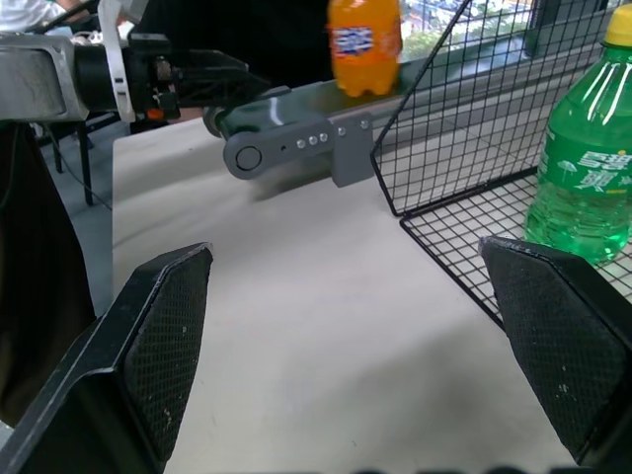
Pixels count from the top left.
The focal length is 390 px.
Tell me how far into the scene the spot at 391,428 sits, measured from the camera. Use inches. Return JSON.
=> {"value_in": 7.6}
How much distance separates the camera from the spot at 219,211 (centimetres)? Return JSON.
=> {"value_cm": 37.1}
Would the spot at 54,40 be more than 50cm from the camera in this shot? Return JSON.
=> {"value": false}
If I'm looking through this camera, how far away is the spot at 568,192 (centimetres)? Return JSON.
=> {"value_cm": 23.0}
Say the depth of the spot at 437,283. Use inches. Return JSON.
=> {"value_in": 10.6}
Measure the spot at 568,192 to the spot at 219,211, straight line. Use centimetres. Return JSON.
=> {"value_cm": 27.9}
